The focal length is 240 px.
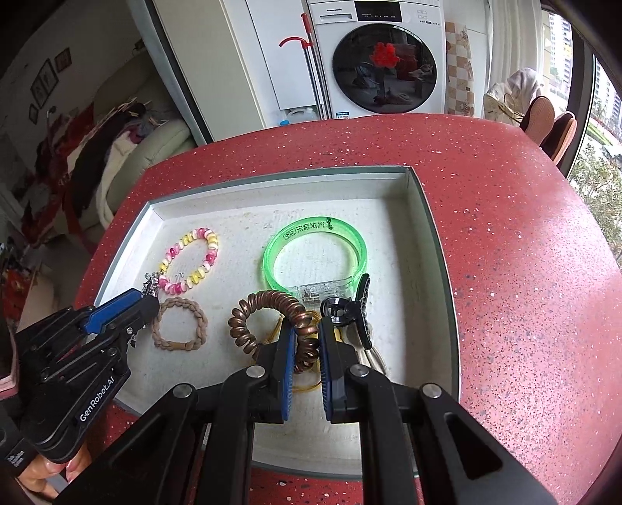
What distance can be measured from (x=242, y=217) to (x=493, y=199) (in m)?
0.260

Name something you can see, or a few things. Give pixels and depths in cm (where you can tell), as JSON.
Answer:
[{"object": "green bangle", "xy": [311, 227]}, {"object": "braided brown tie", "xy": [202, 319]}, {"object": "red table", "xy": [505, 233], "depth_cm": 16.0}, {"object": "brown spiral hair tie", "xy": [268, 303]}, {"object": "shallow grey tray", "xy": [272, 179], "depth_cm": 20.6}, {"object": "pink-and-yellow spiral tie", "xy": [212, 249]}]

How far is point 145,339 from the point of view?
0.172m

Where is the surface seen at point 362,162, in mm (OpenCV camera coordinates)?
(65, -116, 247)

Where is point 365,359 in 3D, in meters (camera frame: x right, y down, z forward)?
(0.036, 0.056, 0.132)

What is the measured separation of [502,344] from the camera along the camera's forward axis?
11.6 centimetres

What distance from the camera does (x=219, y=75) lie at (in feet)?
2.185

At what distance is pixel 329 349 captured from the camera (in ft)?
0.291

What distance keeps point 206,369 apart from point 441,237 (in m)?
0.208

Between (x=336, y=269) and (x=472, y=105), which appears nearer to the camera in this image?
(x=336, y=269)

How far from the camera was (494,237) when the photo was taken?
161 mm

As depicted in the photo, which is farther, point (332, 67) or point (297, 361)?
point (332, 67)

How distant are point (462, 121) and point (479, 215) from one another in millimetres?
235

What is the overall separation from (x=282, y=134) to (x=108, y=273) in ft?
1.002

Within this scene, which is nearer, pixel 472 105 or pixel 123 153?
pixel 123 153

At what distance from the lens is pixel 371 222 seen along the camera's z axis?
0.192m

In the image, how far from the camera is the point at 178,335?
168 millimetres

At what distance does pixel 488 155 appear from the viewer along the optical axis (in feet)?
0.721
